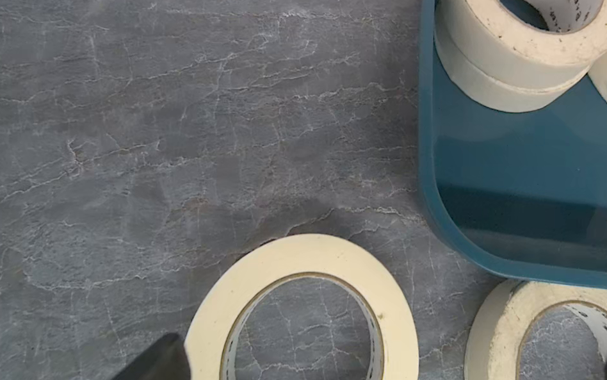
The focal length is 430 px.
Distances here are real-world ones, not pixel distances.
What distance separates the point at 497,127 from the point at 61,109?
0.927 ft

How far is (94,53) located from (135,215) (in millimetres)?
104

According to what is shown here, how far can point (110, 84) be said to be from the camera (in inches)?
11.63

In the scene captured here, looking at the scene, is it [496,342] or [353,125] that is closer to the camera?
[496,342]

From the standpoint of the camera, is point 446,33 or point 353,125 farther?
point 353,125

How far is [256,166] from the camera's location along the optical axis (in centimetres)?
28.6

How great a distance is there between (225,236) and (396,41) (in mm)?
171

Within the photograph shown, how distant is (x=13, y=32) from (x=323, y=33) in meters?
0.19

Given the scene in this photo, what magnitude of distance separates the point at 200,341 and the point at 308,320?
6.3 centimetres

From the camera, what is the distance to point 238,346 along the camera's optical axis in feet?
0.88

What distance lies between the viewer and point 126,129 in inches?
11.41

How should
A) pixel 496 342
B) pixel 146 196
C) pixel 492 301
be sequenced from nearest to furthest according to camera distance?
pixel 496 342
pixel 492 301
pixel 146 196

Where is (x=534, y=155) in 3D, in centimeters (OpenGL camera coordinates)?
(16.4, 2.2, -28.0)

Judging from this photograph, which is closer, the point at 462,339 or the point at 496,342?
the point at 496,342

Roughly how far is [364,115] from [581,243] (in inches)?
6.66

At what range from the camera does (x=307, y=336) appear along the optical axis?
26.7cm

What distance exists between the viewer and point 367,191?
0.28 meters

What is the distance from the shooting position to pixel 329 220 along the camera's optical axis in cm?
27.9

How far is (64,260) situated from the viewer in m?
0.28

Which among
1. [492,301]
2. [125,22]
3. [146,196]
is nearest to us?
[492,301]

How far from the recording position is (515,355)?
0.753 ft

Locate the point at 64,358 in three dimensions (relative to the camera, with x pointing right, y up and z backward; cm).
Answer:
(-11.8, -7.8, -26.8)

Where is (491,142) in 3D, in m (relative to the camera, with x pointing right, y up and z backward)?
(0.133, 0.030, -0.283)
